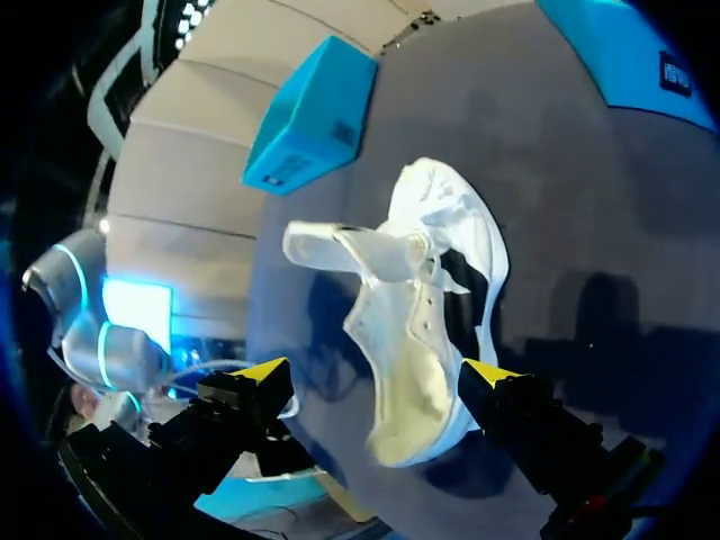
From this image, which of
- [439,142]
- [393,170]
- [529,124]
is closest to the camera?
[529,124]

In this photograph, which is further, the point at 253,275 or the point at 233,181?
the point at 233,181

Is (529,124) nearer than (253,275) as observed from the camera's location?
Yes

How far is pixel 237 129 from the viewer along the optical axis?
4.336 ft

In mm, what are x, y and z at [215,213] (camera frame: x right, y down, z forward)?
(-1203, -476, 1438)

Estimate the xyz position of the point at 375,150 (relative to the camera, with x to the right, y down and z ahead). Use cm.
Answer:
(-0.1, -21.3, 36.0)

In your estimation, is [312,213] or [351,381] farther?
[312,213]

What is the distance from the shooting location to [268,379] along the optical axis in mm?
80

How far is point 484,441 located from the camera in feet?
0.612

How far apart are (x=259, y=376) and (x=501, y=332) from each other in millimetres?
204

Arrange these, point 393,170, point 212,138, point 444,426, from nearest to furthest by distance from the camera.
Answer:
point 444,426 → point 393,170 → point 212,138

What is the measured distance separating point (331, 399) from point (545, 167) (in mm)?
462

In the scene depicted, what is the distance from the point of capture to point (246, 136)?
4.535 feet

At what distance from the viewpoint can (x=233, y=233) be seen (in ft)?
5.196

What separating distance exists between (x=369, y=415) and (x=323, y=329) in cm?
17.5

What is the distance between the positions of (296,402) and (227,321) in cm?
165.9

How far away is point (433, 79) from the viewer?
0.913 ft

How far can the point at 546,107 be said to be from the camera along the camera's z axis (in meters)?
0.161

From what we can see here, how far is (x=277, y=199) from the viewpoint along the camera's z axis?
2.275 feet

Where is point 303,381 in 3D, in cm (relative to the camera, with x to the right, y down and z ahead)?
(-15.7, 22.7, 45.9)

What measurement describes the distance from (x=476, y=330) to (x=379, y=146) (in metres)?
0.324

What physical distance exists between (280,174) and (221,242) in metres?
1.424

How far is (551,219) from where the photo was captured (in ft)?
0.559
